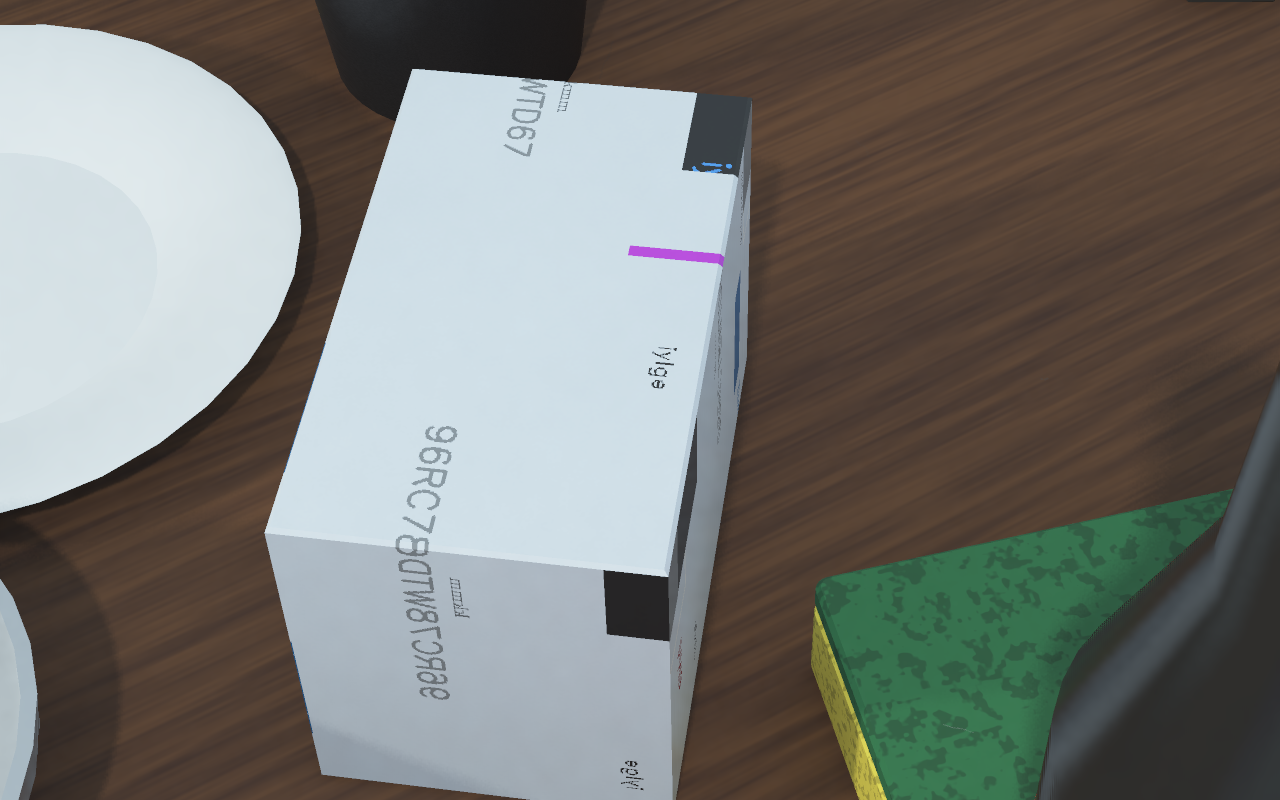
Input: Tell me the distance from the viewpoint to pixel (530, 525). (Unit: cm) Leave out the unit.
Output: 39.6
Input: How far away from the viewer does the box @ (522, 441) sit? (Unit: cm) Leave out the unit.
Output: 40.9
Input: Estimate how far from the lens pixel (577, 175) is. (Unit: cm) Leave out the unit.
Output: 45.2
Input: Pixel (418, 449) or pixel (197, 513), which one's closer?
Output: pixel (418, 449)
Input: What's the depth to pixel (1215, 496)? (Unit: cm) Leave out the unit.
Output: 46.3
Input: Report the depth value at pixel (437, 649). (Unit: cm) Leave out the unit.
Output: 41.7
